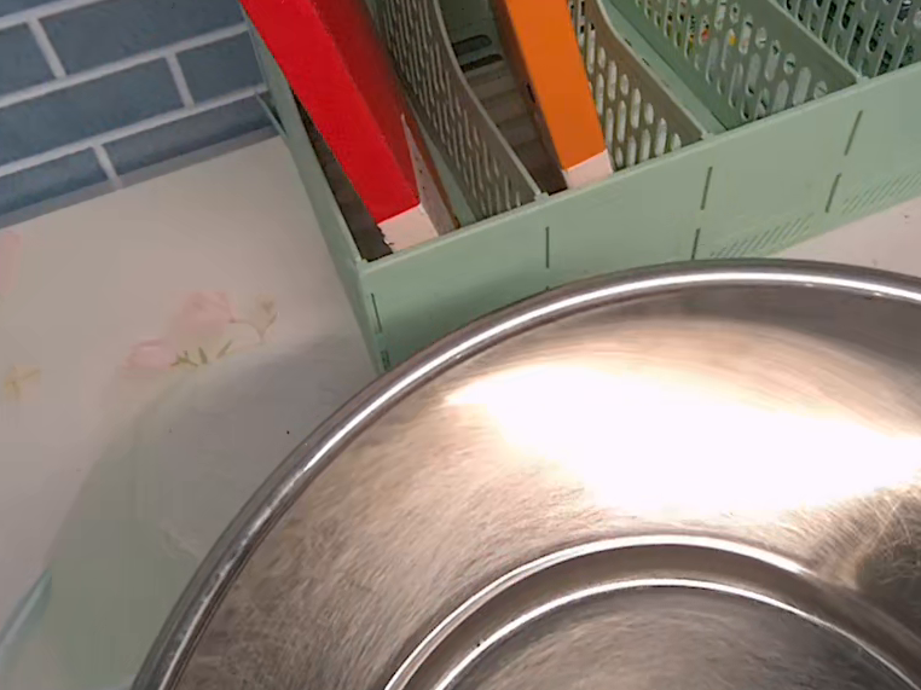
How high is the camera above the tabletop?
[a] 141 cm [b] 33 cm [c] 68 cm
[b]
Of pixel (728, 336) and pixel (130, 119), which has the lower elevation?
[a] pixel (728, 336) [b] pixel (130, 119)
[b]
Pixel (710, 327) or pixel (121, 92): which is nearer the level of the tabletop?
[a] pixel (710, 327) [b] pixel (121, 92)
[b]
